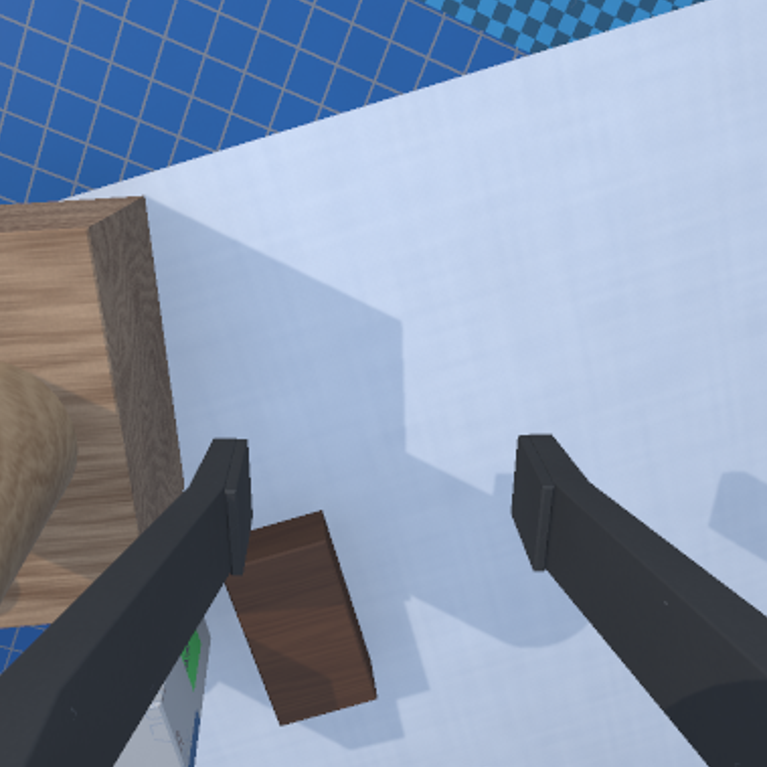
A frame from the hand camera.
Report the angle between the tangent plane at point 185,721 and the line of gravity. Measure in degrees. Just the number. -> 0
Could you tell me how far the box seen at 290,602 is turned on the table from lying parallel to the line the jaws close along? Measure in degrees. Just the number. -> 75
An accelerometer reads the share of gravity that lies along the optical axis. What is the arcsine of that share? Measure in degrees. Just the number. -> 70
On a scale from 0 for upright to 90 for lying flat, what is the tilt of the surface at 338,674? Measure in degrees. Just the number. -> 90
